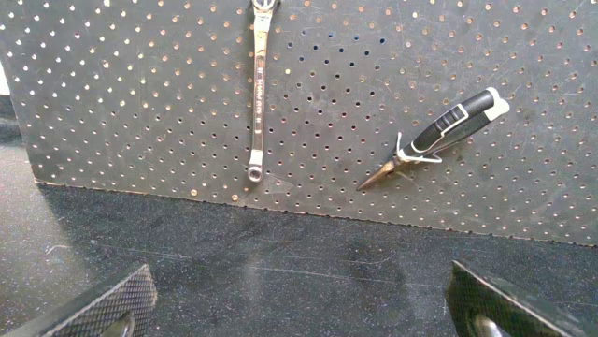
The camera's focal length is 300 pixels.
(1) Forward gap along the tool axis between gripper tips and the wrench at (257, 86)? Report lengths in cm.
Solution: 24.5
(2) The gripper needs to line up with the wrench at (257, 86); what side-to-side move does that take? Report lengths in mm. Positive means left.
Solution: +52
